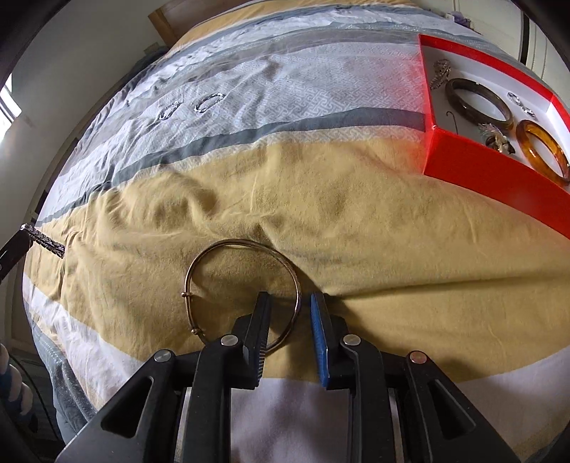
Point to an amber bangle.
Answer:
(545, 152)

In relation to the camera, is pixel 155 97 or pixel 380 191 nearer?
pixel 380 191

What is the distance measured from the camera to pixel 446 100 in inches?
4.81

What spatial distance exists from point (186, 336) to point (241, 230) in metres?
0.070

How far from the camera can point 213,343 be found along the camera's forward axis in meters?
0.074

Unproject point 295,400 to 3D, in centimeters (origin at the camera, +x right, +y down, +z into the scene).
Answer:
(0.2, 7.2, 8.1)

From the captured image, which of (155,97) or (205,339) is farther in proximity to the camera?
(155,97)

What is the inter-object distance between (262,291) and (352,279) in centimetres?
4.5

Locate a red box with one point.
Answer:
(499, 177)

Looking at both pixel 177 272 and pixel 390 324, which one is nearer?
pixel 390 324

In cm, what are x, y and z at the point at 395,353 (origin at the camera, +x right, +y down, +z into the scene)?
(4.6, 4.8, 7.9)

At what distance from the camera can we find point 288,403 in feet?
0.267

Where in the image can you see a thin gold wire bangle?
(242, 243)

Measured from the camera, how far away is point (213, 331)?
10.8 centimetres

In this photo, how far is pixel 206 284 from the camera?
0.115 m

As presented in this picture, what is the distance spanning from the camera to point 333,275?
10.2 centimetres

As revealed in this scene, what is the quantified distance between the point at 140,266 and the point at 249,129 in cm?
13.8

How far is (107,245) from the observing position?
0.155 metres

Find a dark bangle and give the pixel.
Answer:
[477, 103]

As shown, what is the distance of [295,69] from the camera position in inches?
7.69
